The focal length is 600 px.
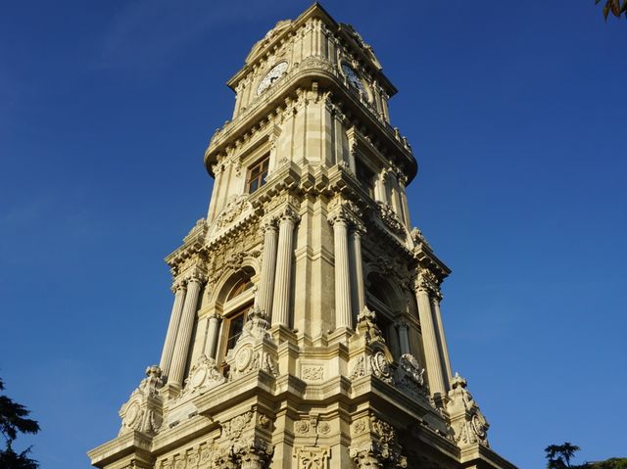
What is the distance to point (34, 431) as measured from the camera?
25.8 meters

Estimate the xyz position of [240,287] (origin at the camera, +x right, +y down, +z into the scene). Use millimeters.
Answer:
(-2701, 1958, 22359)

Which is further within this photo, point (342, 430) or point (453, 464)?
point (453, 464)

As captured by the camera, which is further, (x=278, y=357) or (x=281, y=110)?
(x=281, y=110)

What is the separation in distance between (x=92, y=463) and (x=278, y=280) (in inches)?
312

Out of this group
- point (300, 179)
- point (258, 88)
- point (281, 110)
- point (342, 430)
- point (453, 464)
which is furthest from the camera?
point (258, 88)

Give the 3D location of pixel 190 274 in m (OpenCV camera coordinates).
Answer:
(-4.68, 1.53, 23.00)

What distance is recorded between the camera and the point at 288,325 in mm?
16922

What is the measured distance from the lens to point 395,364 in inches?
688

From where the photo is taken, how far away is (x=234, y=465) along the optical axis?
13.9 meters

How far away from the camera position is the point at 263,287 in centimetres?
1817

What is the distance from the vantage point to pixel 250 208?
2322 cm

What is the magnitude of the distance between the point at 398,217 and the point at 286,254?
27.6ft

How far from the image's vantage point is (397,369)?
17781 mm

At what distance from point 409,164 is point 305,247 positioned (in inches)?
492

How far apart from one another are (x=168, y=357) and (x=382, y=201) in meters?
10.8

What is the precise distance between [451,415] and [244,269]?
341 inches

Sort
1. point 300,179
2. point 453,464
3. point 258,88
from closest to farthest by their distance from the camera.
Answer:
point 453,464, point 300,179, point 258,88

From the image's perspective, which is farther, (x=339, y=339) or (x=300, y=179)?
(x=300, y=179)

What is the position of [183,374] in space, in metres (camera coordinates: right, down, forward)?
(-4.32, 4.66, 20.11)

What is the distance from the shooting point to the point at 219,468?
46.4 feet

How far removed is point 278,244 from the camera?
1939cm

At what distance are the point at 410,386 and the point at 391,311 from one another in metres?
4.30
